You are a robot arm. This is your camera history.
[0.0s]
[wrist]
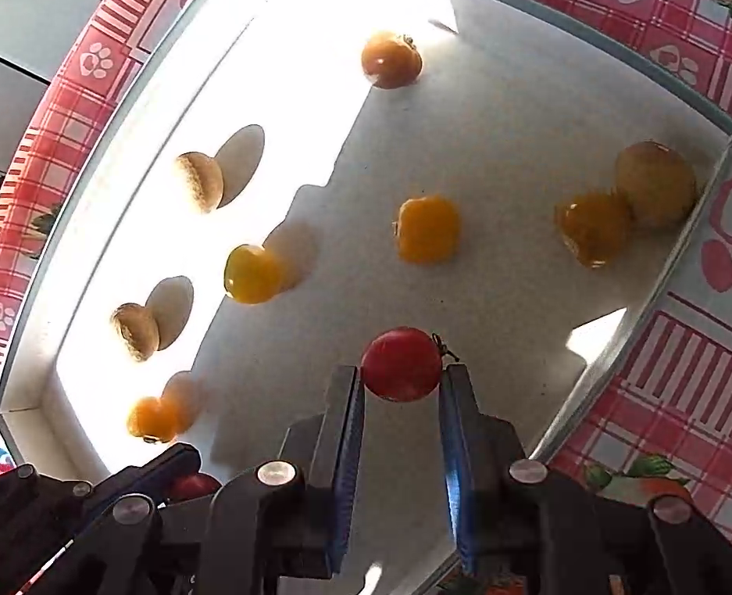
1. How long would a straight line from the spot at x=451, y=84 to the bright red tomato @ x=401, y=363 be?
10 cm
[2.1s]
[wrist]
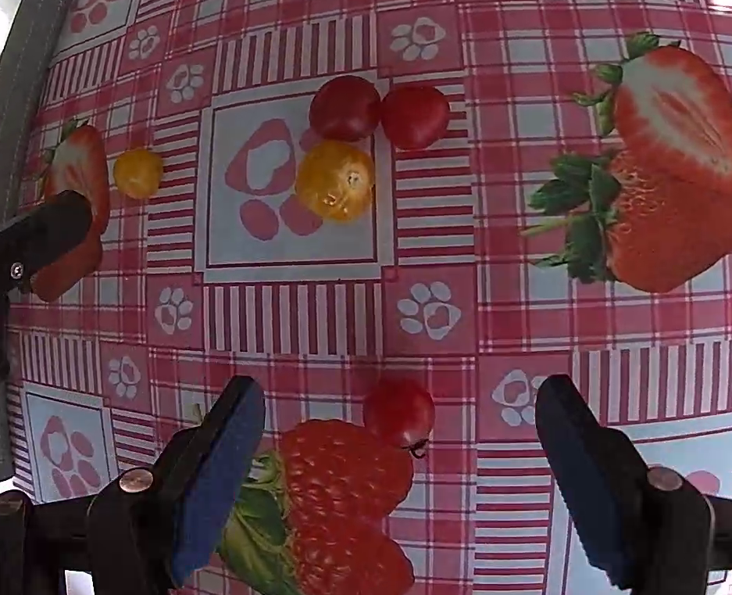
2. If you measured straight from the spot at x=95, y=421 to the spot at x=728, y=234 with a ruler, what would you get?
26 cm
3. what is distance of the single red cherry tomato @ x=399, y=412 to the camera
14 cm
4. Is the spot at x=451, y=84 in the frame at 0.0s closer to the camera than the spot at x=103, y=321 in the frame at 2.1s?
Yes
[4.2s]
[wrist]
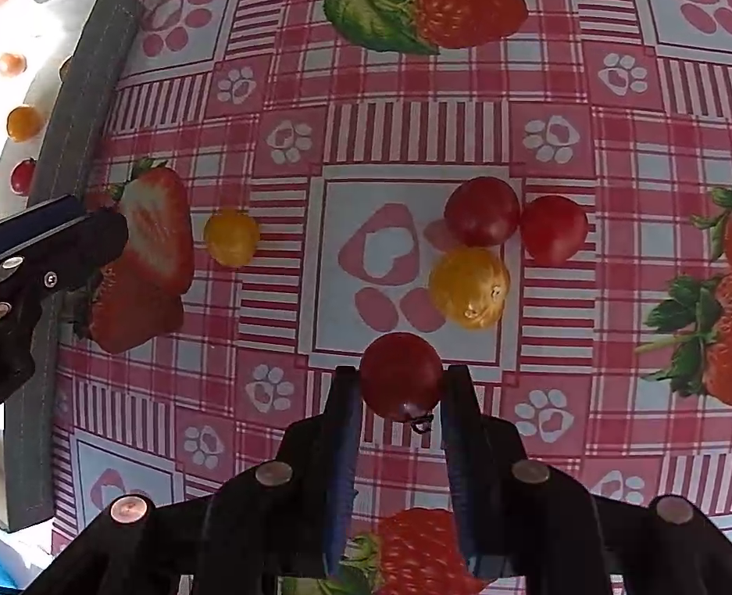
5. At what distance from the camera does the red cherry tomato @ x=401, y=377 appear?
11 cm
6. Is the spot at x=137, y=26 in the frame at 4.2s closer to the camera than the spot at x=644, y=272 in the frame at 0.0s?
No
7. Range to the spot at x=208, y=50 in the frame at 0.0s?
19 cm
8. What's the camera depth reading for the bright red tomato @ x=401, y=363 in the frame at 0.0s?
12 cm
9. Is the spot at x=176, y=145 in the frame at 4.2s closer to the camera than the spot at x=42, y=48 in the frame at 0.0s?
Yes
